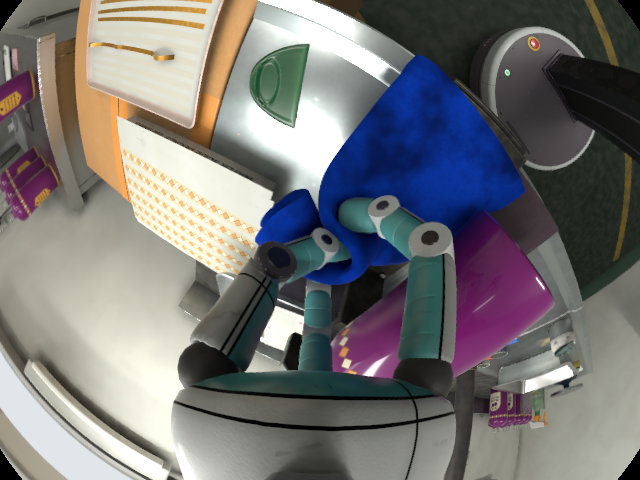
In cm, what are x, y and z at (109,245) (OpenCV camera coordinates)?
(-62.1, 1.6, 47.9)

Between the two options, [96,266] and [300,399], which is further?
[96,266]

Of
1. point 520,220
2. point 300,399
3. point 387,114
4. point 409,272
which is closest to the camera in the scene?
point 300,399

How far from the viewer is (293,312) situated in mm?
313

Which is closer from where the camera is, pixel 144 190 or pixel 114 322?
pixel 144 190

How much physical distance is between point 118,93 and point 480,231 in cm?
45.7

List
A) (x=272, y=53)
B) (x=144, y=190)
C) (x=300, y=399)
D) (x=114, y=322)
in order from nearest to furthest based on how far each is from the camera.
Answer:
(x=300, y=399)
(x=272, y=53)
(x=144, y=190)
(x=114, y=322)

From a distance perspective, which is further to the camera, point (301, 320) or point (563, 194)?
point (563, 194)

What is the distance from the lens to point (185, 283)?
562 mm

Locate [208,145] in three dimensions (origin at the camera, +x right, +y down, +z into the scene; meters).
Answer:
(-0.139, -0.118, 0.248)

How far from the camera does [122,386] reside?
32.7 cm

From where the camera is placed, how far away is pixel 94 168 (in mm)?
357

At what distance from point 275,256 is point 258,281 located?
12 millimetres

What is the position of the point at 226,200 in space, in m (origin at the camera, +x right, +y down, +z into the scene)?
(-0.111, -0.047, 0.255)

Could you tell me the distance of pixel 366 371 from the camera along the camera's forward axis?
0.139m

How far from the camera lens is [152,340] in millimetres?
435

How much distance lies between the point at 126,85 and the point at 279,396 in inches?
15.77

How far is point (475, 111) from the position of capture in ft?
0.286

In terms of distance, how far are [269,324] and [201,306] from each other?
0.881 ft

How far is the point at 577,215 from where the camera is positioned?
717 mm

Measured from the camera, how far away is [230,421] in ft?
0.088

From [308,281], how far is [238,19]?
9.37 inches

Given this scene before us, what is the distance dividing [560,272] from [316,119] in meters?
0.396
